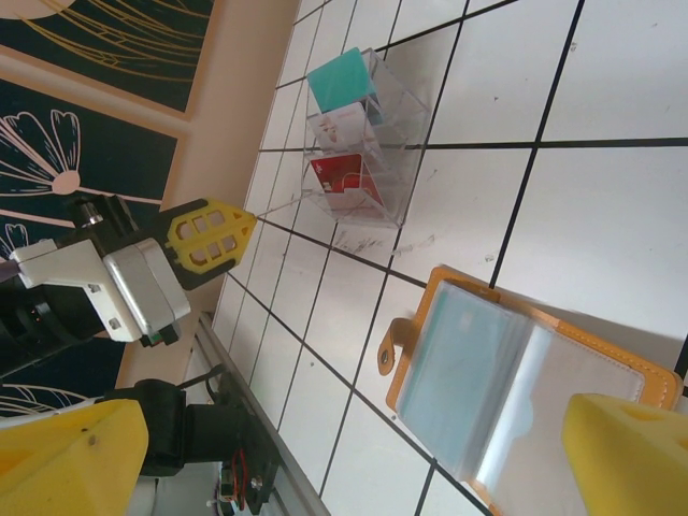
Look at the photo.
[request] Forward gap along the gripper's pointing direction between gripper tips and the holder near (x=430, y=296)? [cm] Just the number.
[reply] 17.5
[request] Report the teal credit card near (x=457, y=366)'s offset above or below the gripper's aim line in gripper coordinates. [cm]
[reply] down by 8.8
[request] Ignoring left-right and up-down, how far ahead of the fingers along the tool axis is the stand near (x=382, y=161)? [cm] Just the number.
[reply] 25.4
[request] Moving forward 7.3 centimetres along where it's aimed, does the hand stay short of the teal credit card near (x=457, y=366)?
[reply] yes
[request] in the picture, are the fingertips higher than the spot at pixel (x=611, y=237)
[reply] no
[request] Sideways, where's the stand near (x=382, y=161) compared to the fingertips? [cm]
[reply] right by 2.6
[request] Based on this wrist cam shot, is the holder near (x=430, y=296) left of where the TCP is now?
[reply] no
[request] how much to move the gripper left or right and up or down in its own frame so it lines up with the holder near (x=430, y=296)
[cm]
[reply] right by 5.5 / down by 7.4
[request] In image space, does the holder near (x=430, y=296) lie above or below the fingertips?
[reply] above
